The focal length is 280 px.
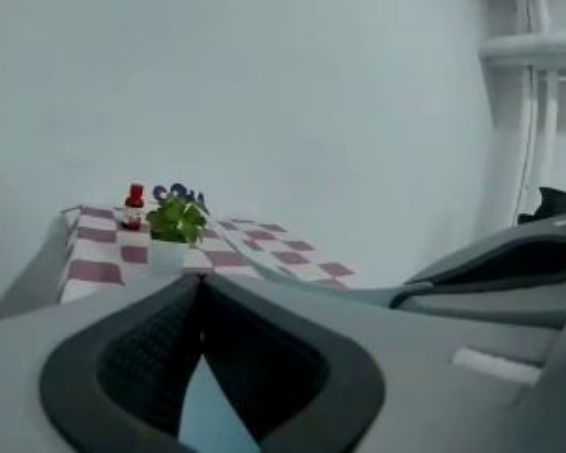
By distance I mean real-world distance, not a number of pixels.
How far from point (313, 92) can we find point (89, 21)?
75.7cm

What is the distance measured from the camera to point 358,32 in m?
0.988

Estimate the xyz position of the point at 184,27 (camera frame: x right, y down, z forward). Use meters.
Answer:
(-0.245, -0.538, 0.608)

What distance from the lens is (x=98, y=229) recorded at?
52.7cm

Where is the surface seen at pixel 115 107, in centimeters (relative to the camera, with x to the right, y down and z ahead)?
(-41.8, -29.0, 58.5)

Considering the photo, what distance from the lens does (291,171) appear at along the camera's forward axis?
0.983m

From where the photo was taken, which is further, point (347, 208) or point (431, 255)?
point (431, 255)

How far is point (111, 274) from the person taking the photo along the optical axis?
40.4 centimetres

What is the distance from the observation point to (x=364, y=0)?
96.2cm

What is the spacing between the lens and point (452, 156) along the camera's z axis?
1.750 metres

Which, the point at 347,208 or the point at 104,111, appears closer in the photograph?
the point at 104,111

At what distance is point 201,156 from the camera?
0.773 metres

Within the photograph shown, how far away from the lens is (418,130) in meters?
1.415

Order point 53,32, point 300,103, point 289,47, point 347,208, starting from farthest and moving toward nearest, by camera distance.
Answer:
1. point 347,208
2. point 300,103
3. point 289,47
4. point 53,32

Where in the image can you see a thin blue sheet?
[214,452]

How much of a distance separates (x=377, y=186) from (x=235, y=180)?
2.390 ft

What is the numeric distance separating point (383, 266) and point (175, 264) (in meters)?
1.315

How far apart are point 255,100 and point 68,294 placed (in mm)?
727
